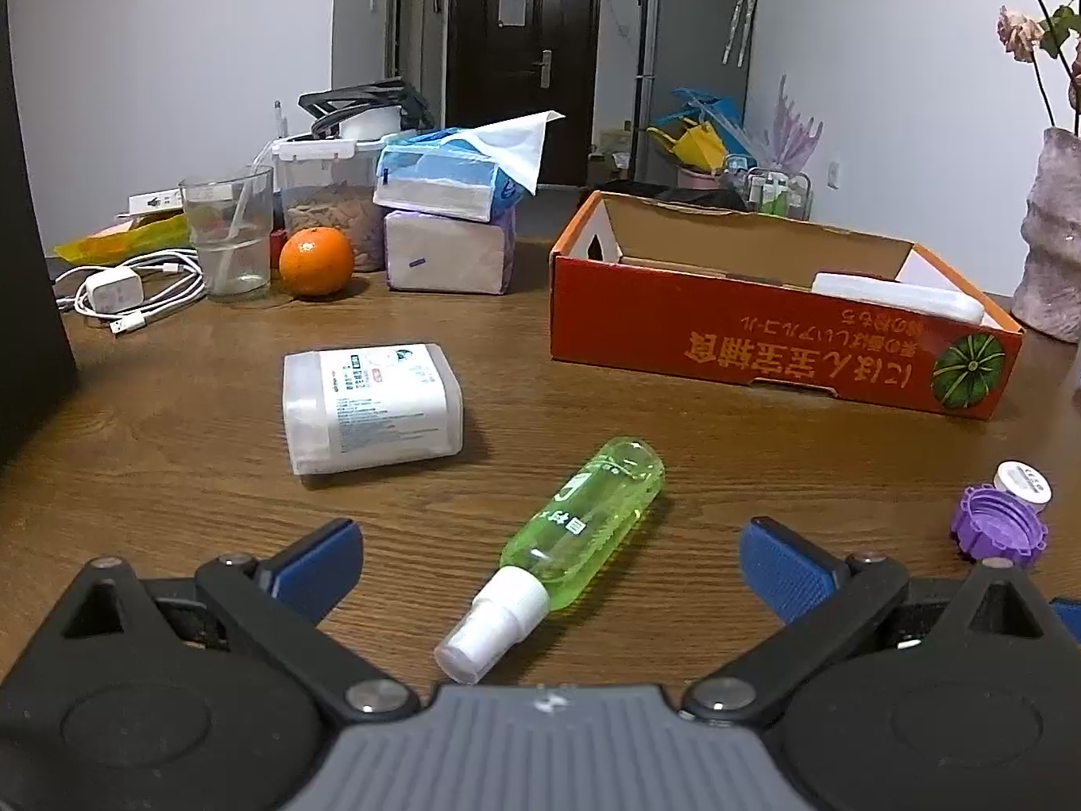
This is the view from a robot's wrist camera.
### Imagine a barrier running down the right edge of the frame. Which would be nearer to it sideways, the purple ridged plastic cap at (994, 522) or the green spray bottle at (554, 558)?
the purple ridged plastic cap

### Would shifting the purple ridged plastic cap at (994, 522) to the right, in the camera's view, reduce its clearance from the green spray bottle at (554, 558)?
no

